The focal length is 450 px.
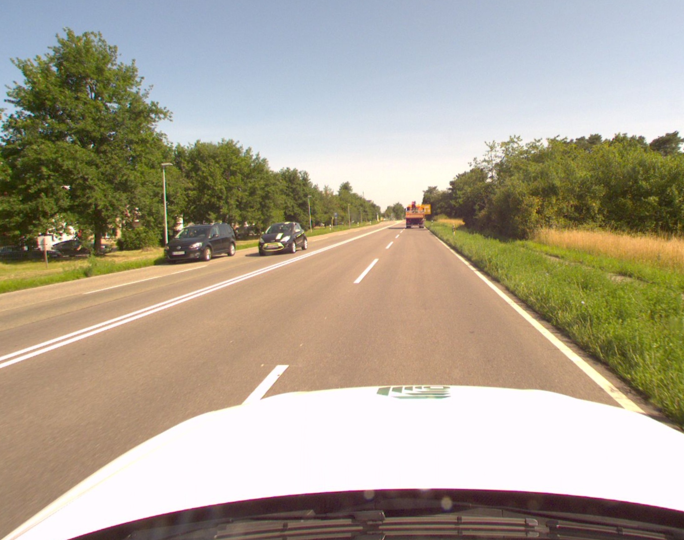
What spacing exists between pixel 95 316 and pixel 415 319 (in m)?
5.34

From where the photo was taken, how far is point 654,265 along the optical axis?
1040 centimetres

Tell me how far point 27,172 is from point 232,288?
23370 millimetres

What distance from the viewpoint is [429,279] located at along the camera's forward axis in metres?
10.8

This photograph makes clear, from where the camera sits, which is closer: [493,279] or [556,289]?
[556,289]

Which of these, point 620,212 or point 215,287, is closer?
point 215,287

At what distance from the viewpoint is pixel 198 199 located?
150 feet

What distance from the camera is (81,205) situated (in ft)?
91.1

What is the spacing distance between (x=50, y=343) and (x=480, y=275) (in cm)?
859

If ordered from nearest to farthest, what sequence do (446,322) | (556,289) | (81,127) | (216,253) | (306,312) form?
(446,322) → (556,289) → (306,312) → (216,253) → (81,127)

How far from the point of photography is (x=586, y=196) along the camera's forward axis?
22.3 metres

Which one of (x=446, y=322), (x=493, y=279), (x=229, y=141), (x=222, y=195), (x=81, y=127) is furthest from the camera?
(x=229, y=141)

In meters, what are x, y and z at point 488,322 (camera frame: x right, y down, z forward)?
(2.15, 0.75, 6.39)

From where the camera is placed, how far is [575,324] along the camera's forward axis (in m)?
5.48

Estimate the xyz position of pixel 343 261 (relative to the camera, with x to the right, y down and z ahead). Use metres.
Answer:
(0.18, -0.33, 16.20)

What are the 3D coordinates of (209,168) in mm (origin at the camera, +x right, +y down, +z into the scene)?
(-13508, -10699, 48995)

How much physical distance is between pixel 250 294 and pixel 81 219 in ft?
71.4

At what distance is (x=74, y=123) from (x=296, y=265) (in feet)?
70.9

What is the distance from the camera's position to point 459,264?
45.6 feet

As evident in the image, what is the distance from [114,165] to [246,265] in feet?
52.3

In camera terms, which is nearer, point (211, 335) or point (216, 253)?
point (211, 335)

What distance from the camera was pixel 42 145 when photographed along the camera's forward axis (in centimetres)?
2842

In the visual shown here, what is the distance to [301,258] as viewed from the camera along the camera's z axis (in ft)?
59.5
